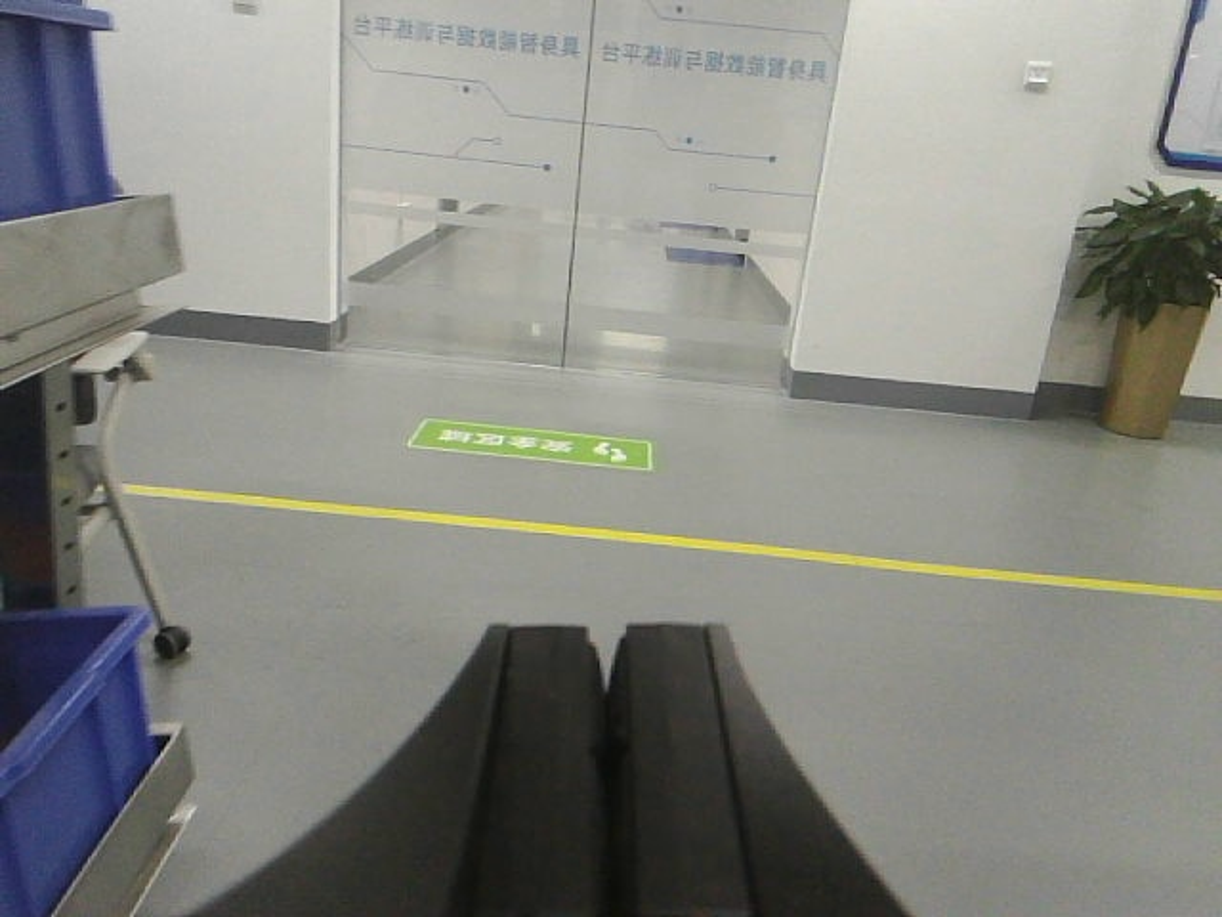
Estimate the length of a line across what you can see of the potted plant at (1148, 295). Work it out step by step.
True size ≈ 93.9 cm
Opposite edges: (1135, 436), (1159, 186)
Size in pixels = √((1159 - 1135)² + (436 - 186)²) = 251 px
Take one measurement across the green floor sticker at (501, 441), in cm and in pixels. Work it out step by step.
True size ≈ 76.0 cm
Opposite edges: (414, 432), (653, 457)
Size in pixels = √((653 - 414)² + (457 - 432)²) = 240 px
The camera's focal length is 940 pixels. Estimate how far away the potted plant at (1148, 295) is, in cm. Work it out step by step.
Distance = focal length · true size / size in pixels = 940 · 93.9 / 251 = 351.7 cm
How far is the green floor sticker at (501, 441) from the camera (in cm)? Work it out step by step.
Distance = focal length · true size / size in pixels = 940 · 76.0 / 240 = 297.7 cm
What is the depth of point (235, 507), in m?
2.33
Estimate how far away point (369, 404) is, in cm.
319.0
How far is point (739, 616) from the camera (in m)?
2.05
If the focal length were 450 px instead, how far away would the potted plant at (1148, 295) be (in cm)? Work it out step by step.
Distance = focal length · true size / size in pixels = 450 · 93.9 / 251 = 168.3 cm
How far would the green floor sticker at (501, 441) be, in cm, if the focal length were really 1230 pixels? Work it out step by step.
Distance = focal length · true size / size in pixels = 1230 · 76.0 / 240 = 389.5 cm
